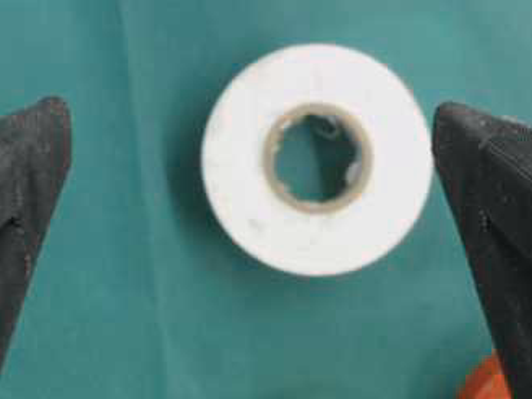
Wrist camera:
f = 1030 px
* **the white tape roll span across (centimeters):** 7.6
* **depth reading for the white tape roll (centimeters):** 34.1
